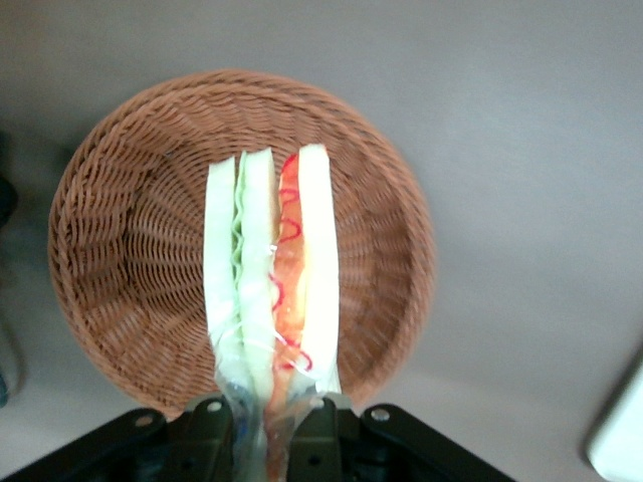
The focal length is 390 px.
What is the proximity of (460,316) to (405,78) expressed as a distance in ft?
0.713

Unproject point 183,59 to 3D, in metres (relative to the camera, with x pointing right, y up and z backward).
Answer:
(-0.110, 0.146, -0.303)

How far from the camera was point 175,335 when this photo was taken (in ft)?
1.170

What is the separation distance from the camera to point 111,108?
312mm

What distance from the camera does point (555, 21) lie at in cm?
29.8

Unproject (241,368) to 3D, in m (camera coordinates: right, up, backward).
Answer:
(-0.026, -0.039, -0.124)

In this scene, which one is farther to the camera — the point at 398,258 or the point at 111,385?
the point at 111,385

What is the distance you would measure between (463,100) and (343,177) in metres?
0.115

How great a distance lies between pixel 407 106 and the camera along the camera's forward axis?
315 millimetres

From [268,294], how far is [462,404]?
0.342 m

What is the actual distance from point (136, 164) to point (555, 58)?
0.339m

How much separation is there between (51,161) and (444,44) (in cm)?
33.3

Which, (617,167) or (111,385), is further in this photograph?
(111,385)

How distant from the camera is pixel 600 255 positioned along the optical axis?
35.1cm

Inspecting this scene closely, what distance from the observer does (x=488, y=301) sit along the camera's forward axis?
0.362 metres

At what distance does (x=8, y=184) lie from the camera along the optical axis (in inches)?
12.81

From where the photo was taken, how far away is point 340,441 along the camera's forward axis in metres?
0.097

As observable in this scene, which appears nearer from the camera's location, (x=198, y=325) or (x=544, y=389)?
(x=198, y=325)

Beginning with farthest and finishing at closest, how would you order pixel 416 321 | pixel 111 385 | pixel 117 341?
pixel 111 385 → pixel 117 341 → pixel 416 321

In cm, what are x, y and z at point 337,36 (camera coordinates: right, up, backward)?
(1.0, 16.2, -30.0)

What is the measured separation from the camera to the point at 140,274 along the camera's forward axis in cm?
33.8

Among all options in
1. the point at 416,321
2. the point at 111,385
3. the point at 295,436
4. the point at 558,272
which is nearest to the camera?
the point at 295,436

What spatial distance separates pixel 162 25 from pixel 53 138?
0.422 ft
